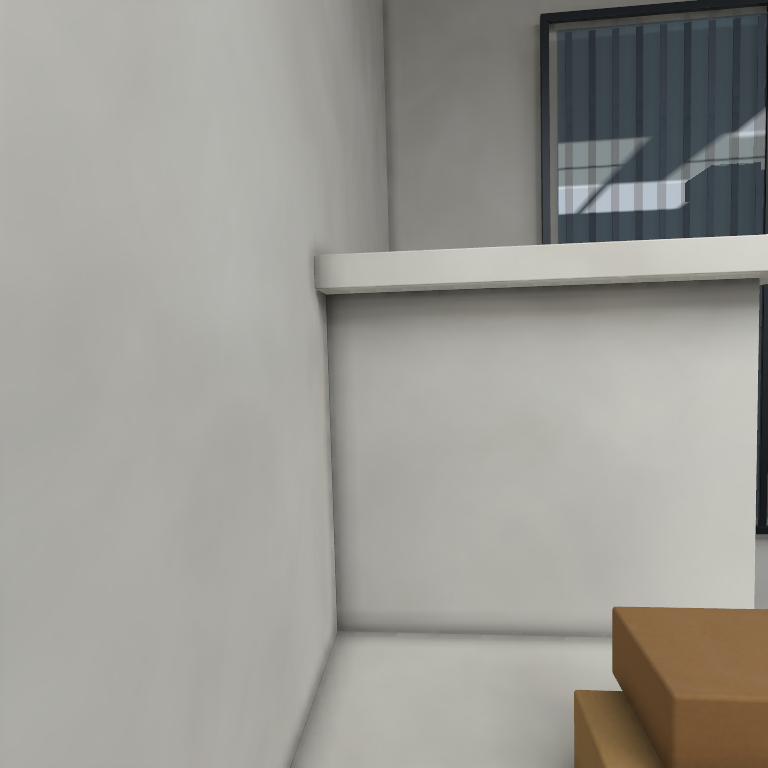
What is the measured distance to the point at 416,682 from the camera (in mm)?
768

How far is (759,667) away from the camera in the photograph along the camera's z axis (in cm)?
48.6

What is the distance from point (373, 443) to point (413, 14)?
1948 mm

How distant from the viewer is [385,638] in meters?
0.89

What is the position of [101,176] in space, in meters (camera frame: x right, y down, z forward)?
(-0.153, -0.112, 0.290)

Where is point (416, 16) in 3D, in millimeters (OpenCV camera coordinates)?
(126, -1426, 2081)

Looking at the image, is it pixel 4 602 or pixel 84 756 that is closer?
pixel 4 602

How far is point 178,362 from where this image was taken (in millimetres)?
372

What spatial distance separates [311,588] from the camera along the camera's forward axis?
29.16 inches

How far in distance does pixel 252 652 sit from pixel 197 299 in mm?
333

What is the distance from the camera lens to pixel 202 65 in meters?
0.42

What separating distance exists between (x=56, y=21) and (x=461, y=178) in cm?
200.7

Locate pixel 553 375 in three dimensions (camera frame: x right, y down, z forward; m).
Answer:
(0.269, -0.014, 0.852)

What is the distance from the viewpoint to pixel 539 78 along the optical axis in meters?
2.05

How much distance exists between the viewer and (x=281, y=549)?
0.60 metres

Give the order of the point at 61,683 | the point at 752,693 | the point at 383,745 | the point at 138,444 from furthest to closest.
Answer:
the point at 383,745, the point at 752,693, the point at 138,444, the point at 61,683

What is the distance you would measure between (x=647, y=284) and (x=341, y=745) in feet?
2.53

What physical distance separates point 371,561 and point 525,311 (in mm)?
483

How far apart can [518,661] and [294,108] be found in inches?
33.56

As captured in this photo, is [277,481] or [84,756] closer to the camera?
[84,756]

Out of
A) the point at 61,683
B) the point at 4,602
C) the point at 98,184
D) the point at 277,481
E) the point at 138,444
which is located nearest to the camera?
the point at 4,602

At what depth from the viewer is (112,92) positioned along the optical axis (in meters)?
0.30

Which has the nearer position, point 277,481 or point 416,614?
point 277,481
